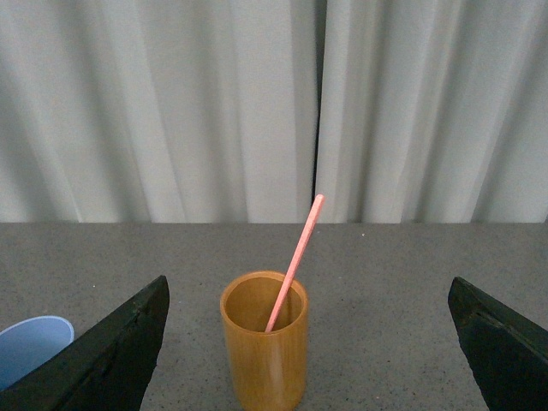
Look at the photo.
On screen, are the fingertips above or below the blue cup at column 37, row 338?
The fingertips appear above the blue cup at column 37, row 338 in the camera image.
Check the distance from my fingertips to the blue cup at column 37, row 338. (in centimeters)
I'd put it at 33.6 centimeters.
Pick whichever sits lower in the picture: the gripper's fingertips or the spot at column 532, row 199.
In the picture, the gripper's fingertips appear lower than the spot at column 532, row 199.
